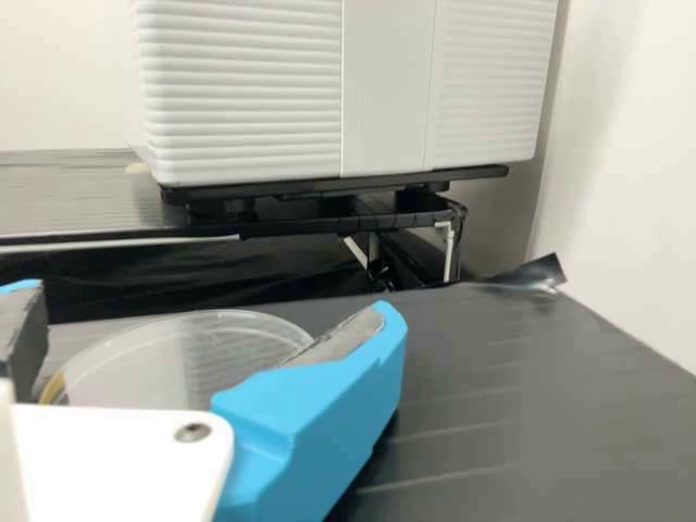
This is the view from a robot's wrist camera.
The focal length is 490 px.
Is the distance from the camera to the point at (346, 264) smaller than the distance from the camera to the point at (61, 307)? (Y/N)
N
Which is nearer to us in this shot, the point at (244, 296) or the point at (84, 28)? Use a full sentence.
Between the point at (244, 296) and the point at (84, 28), the lens is nearest to the point at (244, 296).
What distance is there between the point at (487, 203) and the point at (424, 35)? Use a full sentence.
In the real scene, the point at (487, 203) and the point at (424, 35) are separated by 9.1 inches, point to point.
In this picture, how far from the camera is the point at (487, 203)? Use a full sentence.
The distance from the camera to the point at (487, 203) comes out to 20.6 inches.
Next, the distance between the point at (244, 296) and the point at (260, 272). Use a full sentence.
The segment joining the point at (244, 296) and the point at (260, 272) has a length of 3.2 inches.
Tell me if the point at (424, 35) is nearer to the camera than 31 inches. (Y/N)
Y
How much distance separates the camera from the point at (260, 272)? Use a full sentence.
Along the camera's viewing axis, the point at (260, 272) is 28.7 inches out.
